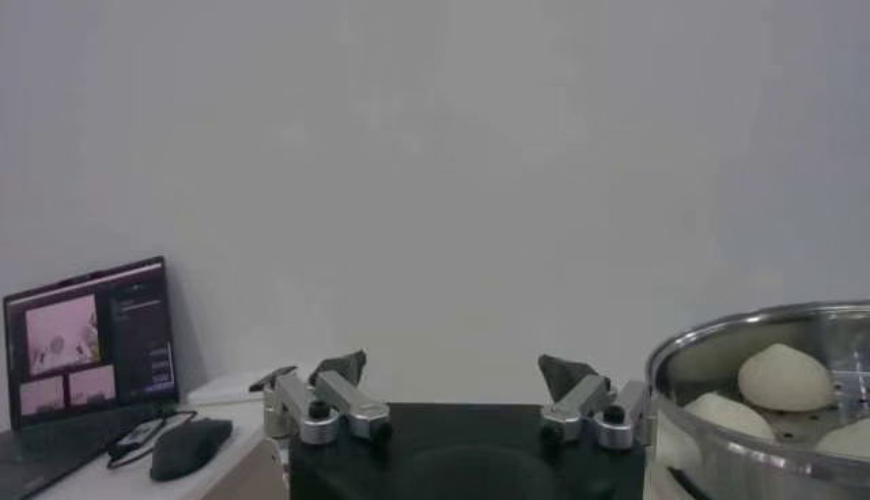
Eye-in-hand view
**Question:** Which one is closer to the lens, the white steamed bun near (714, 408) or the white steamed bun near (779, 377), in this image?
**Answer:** The closer one is the white steamed bun near (714, 408).

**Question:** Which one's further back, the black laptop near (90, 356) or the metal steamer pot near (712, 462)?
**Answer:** The black laptop is deeper.

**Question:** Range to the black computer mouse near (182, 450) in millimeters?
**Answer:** 478 millimetres from the camera.

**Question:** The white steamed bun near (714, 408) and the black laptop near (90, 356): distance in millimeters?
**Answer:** Around 957 millimetres.

